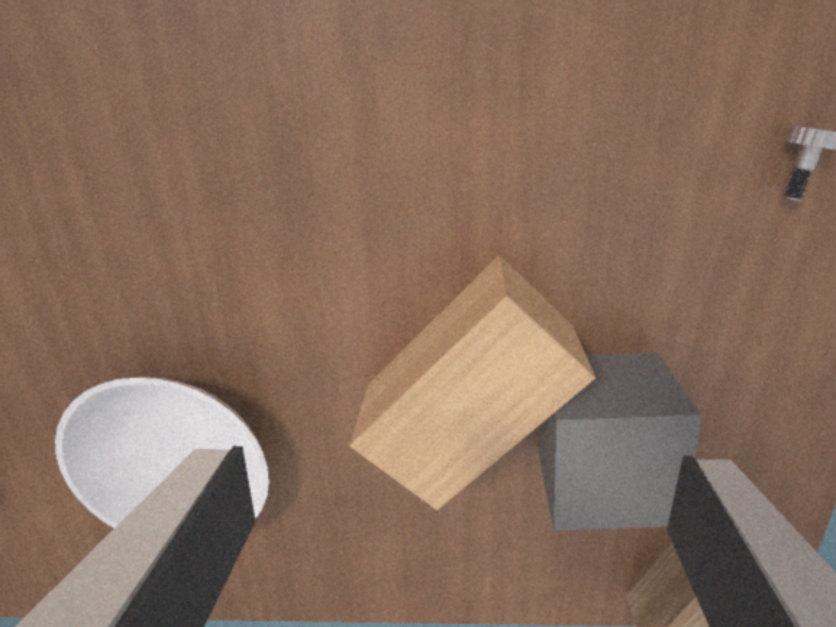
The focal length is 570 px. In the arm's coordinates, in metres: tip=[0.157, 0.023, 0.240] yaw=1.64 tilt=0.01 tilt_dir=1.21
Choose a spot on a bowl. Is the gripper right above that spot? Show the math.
Bowl: pixel (145, 442)
Going straight down, the gripper lands at: (463, 230)
Offset right in the picture ≈ -0.157 m
Offset up in the picture ≈ -0.110 m
Picture right, in the arm's axes = (cos(yaw), sin(yaw)) = (cos(1.64), sin(1.64)) = (-0.069, 0.998)
Picture up, in the arm's axes = (-sin(yaw), cos(yaw)) = (-0.998, -0.069)
Move = offset right × picture right + offset up × picture up = -0.157 × (-0.069, 0.998) + (-0.110) × (-0.998, -0.069) = (0.121, -0.149) m
Goal = tip + move = (0.157, 0.023) + (0.121, -0.149) = (0.278, -0.126) m
Length of the move = √(0.121² + (-0.149)²) = 0.192 m
Lined up (within 0.02 m)? 0.192 ≥ 0.02, so no
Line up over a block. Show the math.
Block: pixel (470, 385)
Going straight down, the gripper lands at: (463, 230)
Offset right in the picture ≈ 0.004 m
Offset up in the picture ≈ -0.047 m
Picture right, in the arm's axes = (cos(yaw), sin(yaw)) = (cos(1.64), sin(1.64)) = (-0.069, 0.998)
Picture up, in the arm's axes = (-sin(yaw), cos(yaw)) = (-0.998, -0.069)
Move = offset right × picture right + offset up × picture up = 0.004 × (-0.069, 0.998) + (-0.047) × (-0.998, -0.069) = (0.047, 0.007) m
Goal = tip + move = (0.157, 0.023) + (0.047, 0.007) = (0.204, 0.030) m
Length of the move = √(0.047² + 0.007²) = 0.048 m
Lined up to begin with (within 0.02 m)? 0.048 ≥ 0.02, so no
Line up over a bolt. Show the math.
Bolt: pixel (809, 157)
Going straight down, the gripper lands at: (463, 230)
Offset right in the picture ≈ 0.133 m
Offset up in the picture ≈ 0.034 m
Picture right, in the arm's axes = (cos(yaw), sin(yaw)) = (cos(1.64), sin(1.64)) = (-0.069, 0.998)
Picture up, in the arm's axes = (-sin(yaw), cos(yaw)) = (-0.998, -0.069)
Move = offset right × picture right + offset up × picture up = 0.133 × (-0.069, 0.998) + 0.034 × (-0.998, -0.069) = (-0.043, 0.130) m
Goal = tip + move = (0.157, 0.023) + (-0.043, 0.130) = (0.114, 0.153) m
Length of the move = √((-0.043)² + 0.130²) = 0.137 m
Lined up to begin with (within 0.02 m)? 0.137 ≥ 0.02, so no
